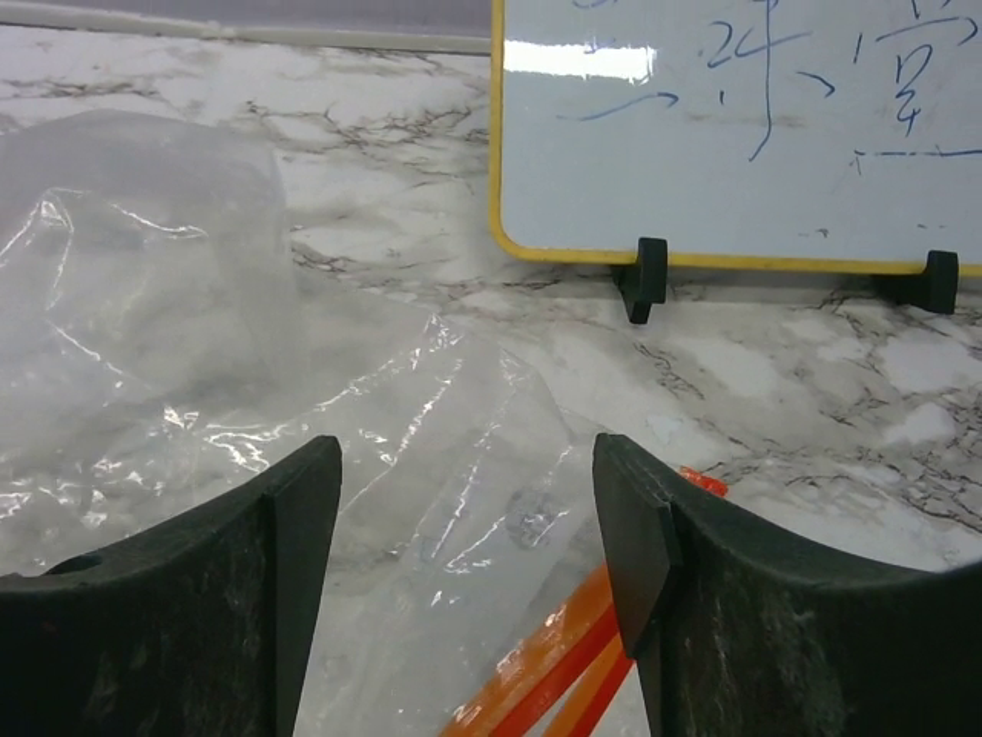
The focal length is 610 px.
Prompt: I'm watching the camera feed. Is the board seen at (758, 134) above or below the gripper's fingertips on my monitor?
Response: Above.

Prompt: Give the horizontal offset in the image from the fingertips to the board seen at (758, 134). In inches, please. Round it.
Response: Right by 6 inches.

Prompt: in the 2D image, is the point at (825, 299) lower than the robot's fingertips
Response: No.

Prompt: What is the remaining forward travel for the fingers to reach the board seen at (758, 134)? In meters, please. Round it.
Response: 0.20 meters.

